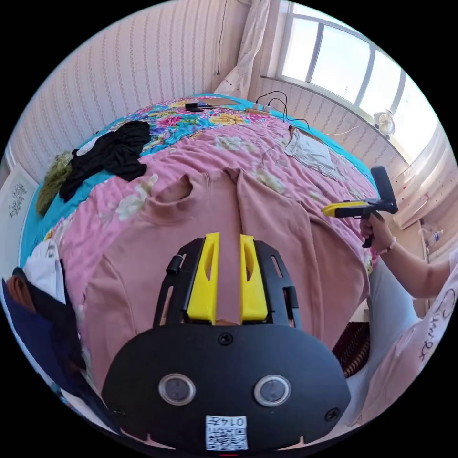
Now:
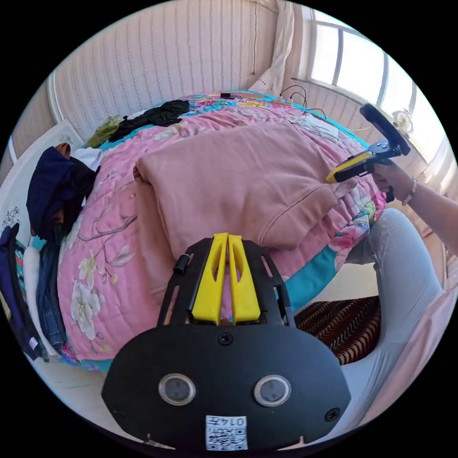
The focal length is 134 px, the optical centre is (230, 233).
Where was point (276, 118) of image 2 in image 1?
[270, 150]
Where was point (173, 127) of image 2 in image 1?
[140, 187]
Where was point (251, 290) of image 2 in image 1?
moved
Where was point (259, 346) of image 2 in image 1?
on the gripper
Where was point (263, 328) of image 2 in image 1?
on the gripper
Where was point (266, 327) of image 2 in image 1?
on the gripper
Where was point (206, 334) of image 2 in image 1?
on the gripper
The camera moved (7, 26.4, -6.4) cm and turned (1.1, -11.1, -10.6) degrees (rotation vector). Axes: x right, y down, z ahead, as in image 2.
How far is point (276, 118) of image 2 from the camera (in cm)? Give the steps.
In image 1: (270, 150)
Lens distortion: too large to triangulate
Depth by eye ≈ 44.8 cm
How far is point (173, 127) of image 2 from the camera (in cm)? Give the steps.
In image 1: (140, 187)
Lens distortion: too large to triangulate
Depth by eye ≈ 40.3 cm
